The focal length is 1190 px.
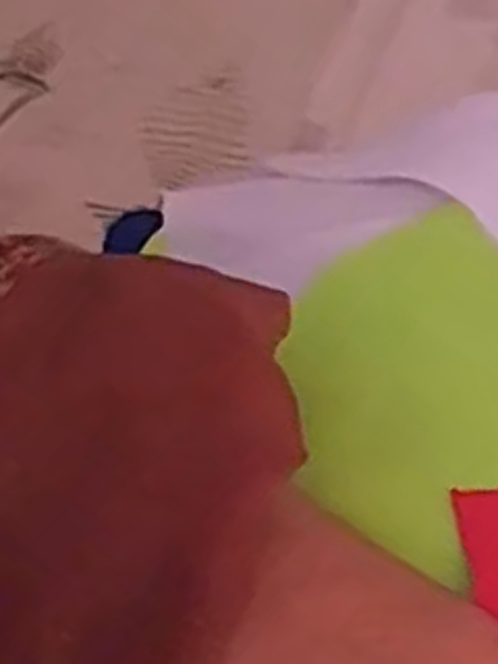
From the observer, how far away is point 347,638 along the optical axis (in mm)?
211

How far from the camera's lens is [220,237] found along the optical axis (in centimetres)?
33.8

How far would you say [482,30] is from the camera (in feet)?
2.743

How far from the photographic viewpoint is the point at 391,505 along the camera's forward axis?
265mm

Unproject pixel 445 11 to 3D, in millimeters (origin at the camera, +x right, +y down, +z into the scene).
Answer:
(139, -224, 857)

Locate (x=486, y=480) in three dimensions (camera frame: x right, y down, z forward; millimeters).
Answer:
(55, 34, 271)

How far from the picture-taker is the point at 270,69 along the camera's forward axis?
0.849m

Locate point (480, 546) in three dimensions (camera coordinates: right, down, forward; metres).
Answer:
(0.052, 0.048, 0.261)

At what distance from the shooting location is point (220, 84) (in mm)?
838

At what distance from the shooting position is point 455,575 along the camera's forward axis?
25.7cm

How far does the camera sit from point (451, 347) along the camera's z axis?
0.948 feet

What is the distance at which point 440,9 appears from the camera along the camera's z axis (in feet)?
2.809
